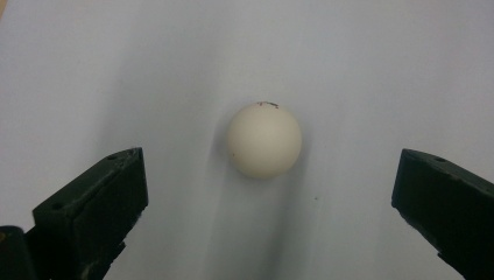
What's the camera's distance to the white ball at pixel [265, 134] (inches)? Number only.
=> 4.7
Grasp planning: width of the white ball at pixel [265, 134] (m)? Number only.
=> 0.037
